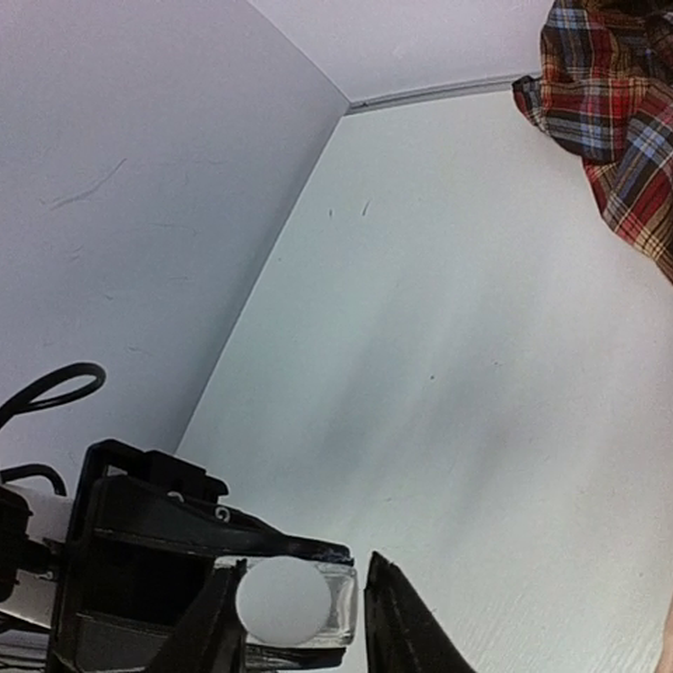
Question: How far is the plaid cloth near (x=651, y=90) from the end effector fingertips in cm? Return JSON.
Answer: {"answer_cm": 42.3}

